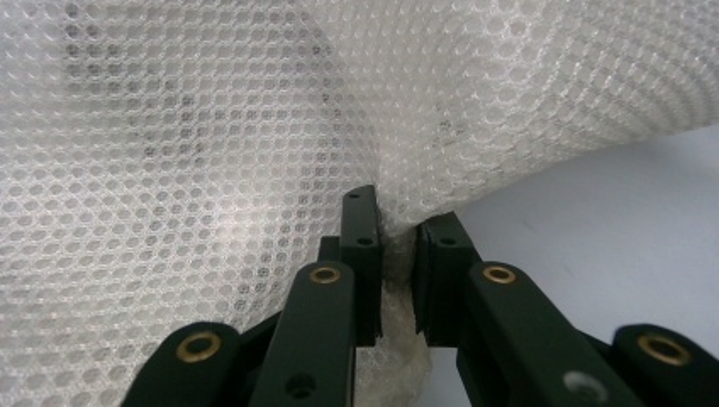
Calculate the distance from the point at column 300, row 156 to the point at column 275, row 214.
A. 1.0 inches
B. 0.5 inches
A.
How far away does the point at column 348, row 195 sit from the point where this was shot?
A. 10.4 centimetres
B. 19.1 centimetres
A.
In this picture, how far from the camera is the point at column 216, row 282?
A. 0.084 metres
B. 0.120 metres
B.
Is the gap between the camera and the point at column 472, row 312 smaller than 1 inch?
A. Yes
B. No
B.
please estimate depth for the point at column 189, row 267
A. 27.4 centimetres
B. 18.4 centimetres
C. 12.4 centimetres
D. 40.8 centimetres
C.
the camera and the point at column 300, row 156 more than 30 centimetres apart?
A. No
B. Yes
A.
